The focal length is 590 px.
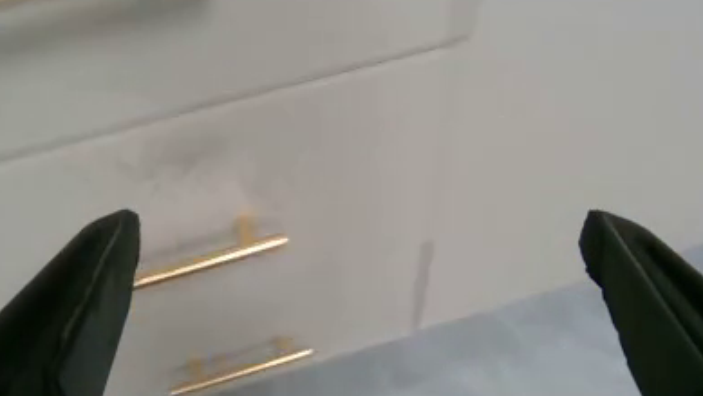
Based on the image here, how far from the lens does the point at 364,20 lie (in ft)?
1.227

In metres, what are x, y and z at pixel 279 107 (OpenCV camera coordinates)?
(-0.049, -0.060, 0.402)

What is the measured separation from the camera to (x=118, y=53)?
0.324 meters

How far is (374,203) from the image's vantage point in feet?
1.771

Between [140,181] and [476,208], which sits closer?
[140,181]

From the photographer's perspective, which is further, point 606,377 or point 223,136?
point 606,377

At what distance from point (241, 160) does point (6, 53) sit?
0.553 feet

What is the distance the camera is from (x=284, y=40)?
363mm

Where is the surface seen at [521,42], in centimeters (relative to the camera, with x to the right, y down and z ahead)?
(12.3, -11.2, 44.7)

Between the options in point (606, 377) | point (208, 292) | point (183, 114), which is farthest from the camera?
point (606, 377)

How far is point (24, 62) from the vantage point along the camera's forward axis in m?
0.305

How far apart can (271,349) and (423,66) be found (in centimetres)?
41.8

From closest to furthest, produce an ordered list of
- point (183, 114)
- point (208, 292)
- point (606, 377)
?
point (183, 114) < point (208, 292) < point (606, 377)

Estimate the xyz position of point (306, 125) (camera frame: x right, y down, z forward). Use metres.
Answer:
(-0.033, -0.051, 0.427)

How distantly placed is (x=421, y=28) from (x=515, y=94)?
0.136 metres

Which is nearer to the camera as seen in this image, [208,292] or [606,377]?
[208,292]

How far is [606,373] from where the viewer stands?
0.825 m

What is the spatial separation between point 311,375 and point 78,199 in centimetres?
51.4

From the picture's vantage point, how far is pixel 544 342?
0.845 meters

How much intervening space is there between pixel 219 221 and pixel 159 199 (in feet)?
0.194

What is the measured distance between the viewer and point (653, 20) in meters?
0.487

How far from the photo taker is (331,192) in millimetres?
502

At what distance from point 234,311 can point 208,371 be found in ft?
0.467
